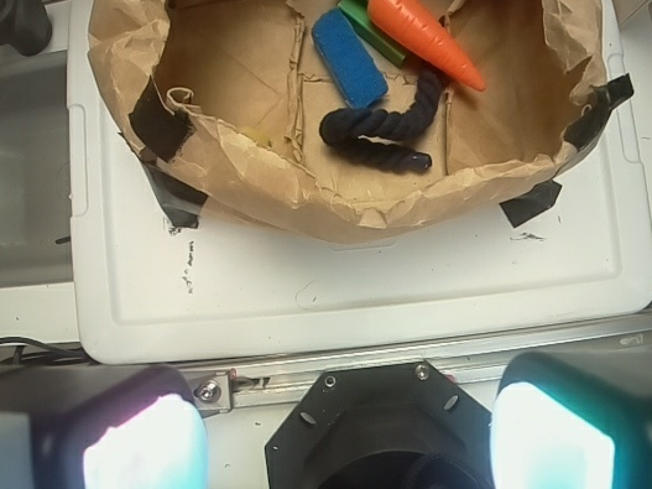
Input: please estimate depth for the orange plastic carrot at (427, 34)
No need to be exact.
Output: 10 inches.
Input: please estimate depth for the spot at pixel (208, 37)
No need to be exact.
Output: 11 inches.
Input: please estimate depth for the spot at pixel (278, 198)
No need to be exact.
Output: 6 inches.
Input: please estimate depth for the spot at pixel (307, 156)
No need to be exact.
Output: 11 inches.
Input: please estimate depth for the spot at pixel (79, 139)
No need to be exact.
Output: 11 inches.
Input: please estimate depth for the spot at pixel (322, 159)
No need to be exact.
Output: 11 inches.
